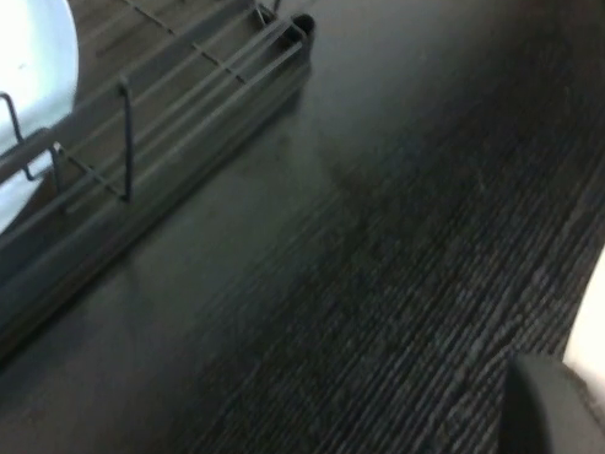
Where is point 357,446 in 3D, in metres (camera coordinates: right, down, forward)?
(0.030, 0.119, 0.406)

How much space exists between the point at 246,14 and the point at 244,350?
28.9 cm

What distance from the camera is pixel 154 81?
0.533 m

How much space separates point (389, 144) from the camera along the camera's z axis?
1.785 ft

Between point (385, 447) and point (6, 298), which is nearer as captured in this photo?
point (385, 447)

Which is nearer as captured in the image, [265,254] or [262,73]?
[265,254]

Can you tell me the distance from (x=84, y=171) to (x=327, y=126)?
17.8 cm

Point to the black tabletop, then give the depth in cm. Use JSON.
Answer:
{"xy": [381, 290], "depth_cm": 46.8}

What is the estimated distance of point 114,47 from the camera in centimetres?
54.7

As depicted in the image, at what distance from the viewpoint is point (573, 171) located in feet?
1.835

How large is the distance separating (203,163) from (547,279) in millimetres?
240

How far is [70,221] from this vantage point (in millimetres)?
447

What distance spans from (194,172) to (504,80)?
0.898ft

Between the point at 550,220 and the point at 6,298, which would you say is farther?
the point at 550,220

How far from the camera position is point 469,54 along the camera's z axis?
0.619 meters

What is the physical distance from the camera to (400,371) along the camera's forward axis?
0.103 meters

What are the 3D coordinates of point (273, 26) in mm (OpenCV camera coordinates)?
(-23, -155, 572)

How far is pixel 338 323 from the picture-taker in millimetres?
449
